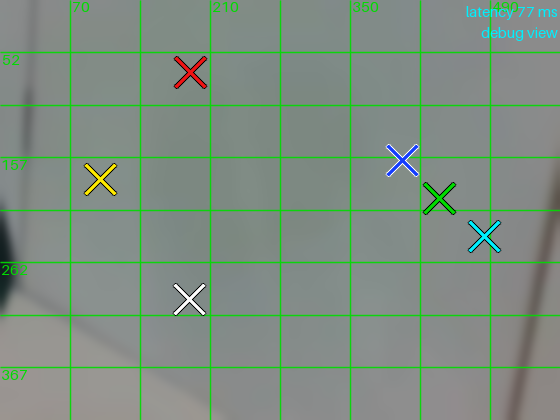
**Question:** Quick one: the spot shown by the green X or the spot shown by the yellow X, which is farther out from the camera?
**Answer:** spot shown by the yellow X

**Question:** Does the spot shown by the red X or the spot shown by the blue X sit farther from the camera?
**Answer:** spot shown by the red X

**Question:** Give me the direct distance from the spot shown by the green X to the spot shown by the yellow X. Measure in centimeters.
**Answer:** 25.8

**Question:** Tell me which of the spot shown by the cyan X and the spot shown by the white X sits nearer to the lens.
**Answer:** spot shown by the cyan X

